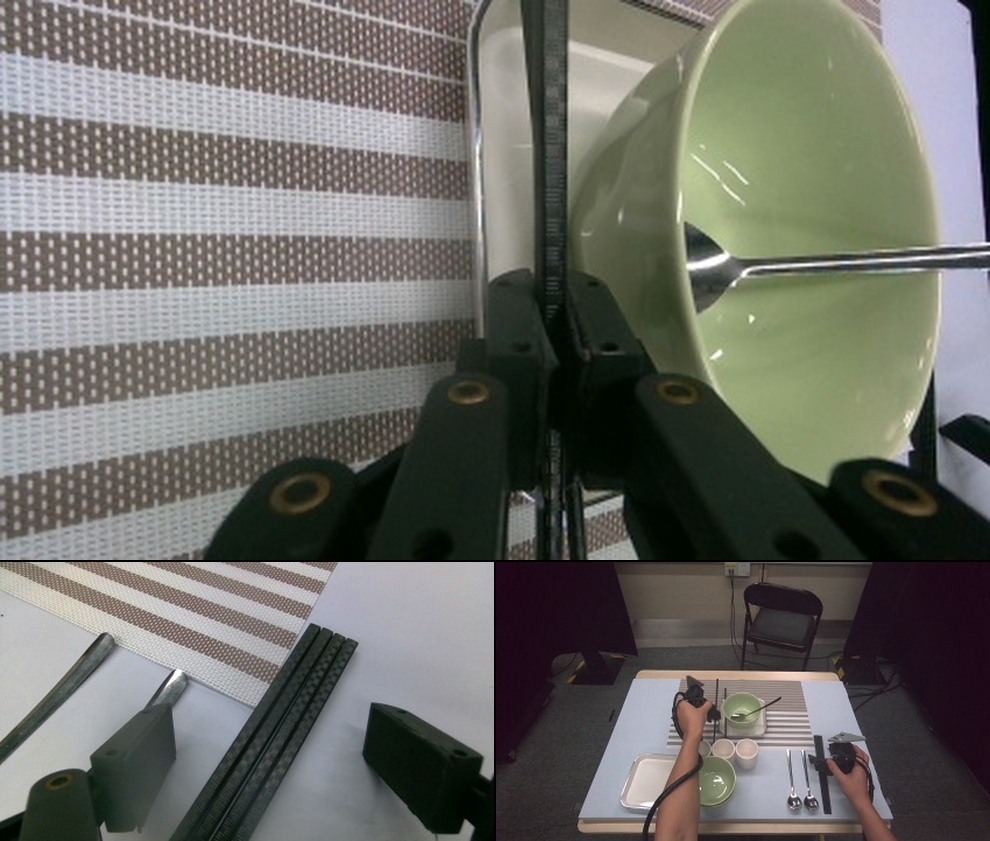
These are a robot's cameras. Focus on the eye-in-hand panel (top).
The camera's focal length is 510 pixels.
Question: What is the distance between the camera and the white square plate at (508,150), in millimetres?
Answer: about 148 mm

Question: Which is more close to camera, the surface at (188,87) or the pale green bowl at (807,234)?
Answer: the surface at (188,87)

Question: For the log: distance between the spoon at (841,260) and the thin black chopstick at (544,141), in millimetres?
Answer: about 122 mm

